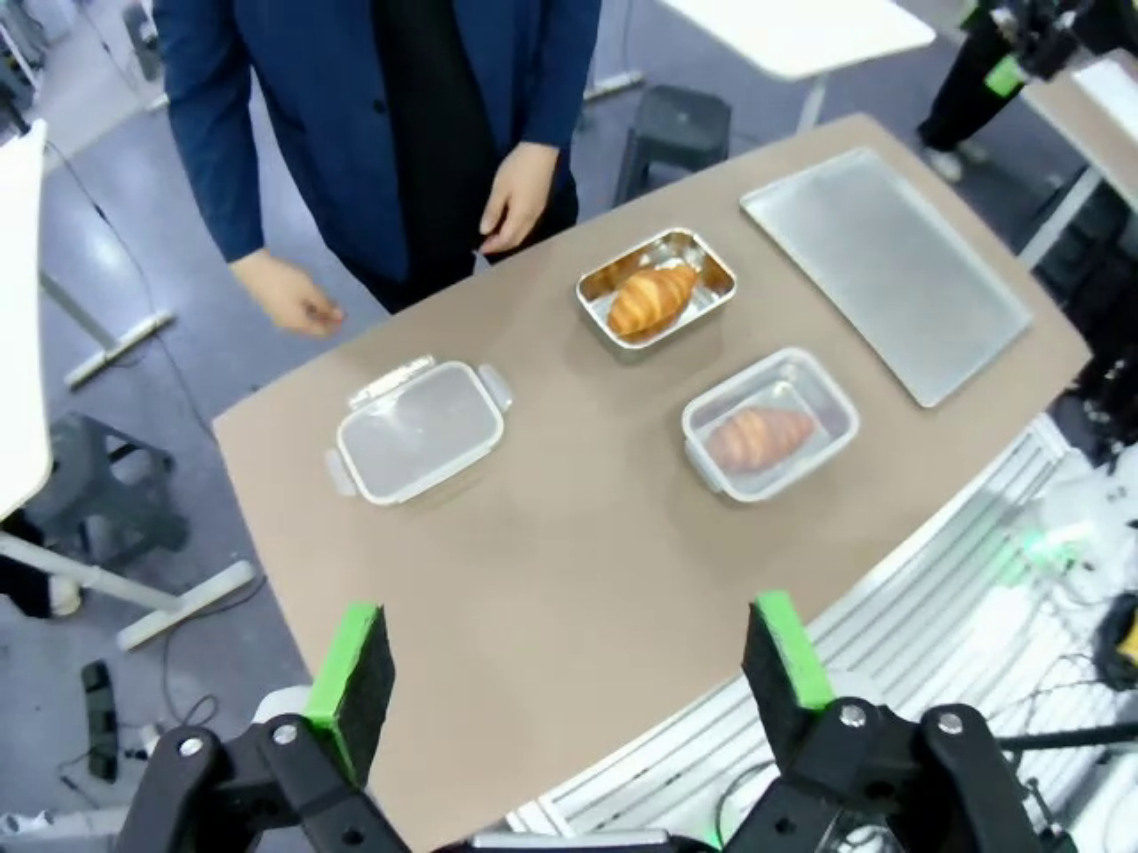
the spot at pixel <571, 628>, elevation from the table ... 0.0 centimetres.
